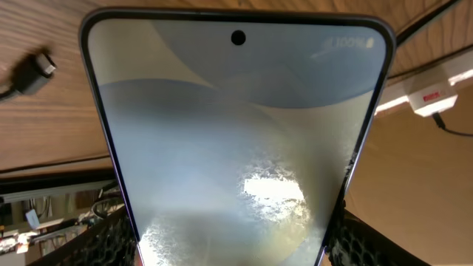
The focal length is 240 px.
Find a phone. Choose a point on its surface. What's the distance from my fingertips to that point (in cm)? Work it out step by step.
Where the fingertips would meet: pixel (234, 218), depth ~ 9.5 cm
Phone: pixel (237, 92), depth ~ 6.3 cm
Ahead = object depth - fingertip depth = 6.3 - 9.5 = -3.2 cm
Right of the fingertips ~ 0.1 cm
Down from the fingertips ~ -4.4 cm
Total distance = sqrt(ahead**2 + right**2 + down**2) = sqrt((-3.2)**2 + 0.1**2 + (-4.4)**2) = 5.4 cm
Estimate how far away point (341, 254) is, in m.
0.084
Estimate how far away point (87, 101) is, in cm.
16.6
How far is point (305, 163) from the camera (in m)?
0.073
